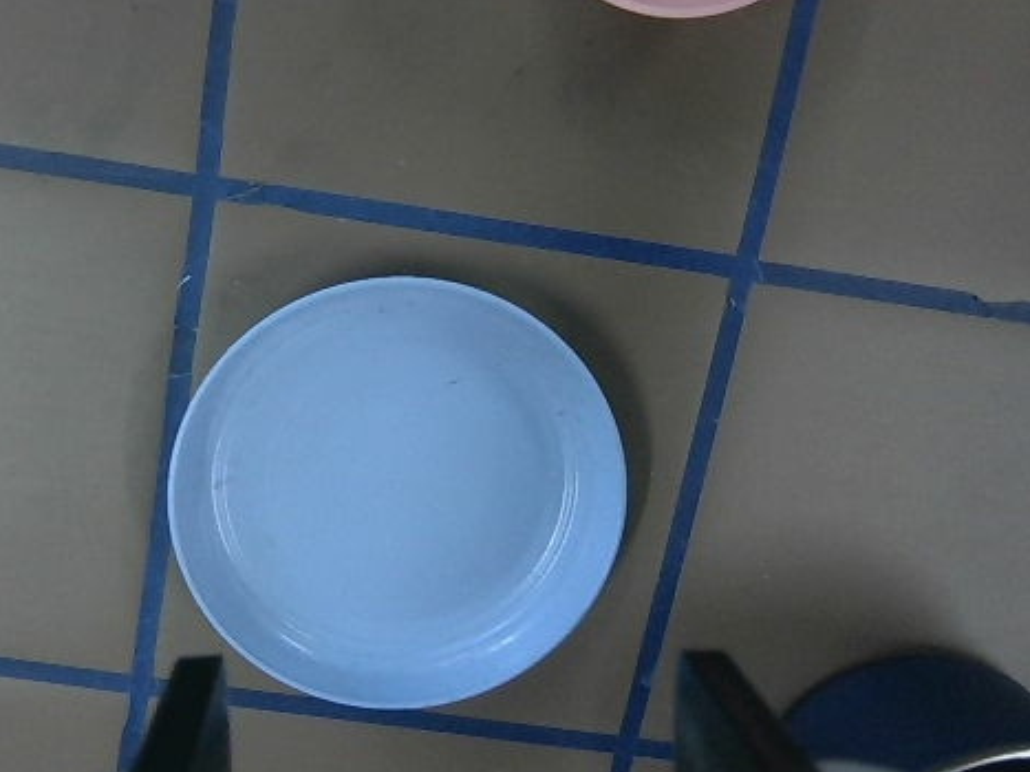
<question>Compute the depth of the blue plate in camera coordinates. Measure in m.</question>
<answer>0.463</answer>
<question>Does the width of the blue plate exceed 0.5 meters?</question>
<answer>No.</answer>
